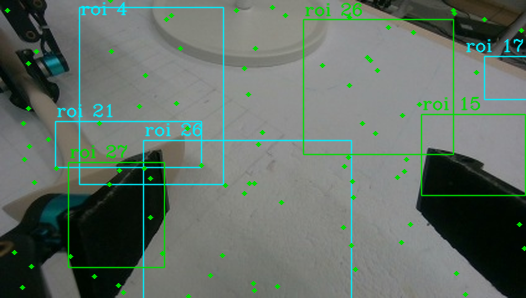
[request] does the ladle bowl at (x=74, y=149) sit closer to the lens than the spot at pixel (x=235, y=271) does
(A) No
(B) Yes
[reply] (A)
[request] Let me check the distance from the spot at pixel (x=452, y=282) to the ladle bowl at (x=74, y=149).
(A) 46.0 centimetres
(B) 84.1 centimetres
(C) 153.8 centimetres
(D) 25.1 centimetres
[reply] (D)
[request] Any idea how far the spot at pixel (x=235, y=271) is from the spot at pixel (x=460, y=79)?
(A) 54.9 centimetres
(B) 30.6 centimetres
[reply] (B)
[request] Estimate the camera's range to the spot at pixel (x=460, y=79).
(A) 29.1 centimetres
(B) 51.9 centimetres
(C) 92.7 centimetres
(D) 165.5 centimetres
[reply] (A)
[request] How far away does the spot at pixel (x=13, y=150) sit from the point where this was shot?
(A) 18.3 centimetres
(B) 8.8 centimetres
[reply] (A)
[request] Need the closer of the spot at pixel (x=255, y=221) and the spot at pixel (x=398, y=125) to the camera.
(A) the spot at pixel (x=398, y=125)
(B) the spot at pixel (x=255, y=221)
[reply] (B)
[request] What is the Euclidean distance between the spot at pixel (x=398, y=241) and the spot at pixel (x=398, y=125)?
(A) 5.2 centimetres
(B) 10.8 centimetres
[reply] (B)
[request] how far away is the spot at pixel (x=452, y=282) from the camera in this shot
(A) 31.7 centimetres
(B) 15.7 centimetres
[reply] (B)
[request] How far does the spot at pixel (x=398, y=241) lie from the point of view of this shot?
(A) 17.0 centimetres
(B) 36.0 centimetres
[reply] (A)
